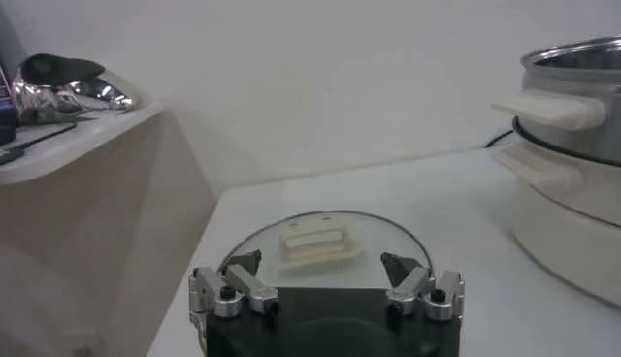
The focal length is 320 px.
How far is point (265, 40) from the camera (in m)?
0.592
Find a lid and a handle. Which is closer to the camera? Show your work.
Lid: pixel (322, 249), depth: about 40.3 cm
Handle: pixel (546, 174), depth: about 29.6 cm
Compare the depths: 29.6 < 40.3
Closer: handle
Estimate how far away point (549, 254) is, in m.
0.347
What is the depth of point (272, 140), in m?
0.673
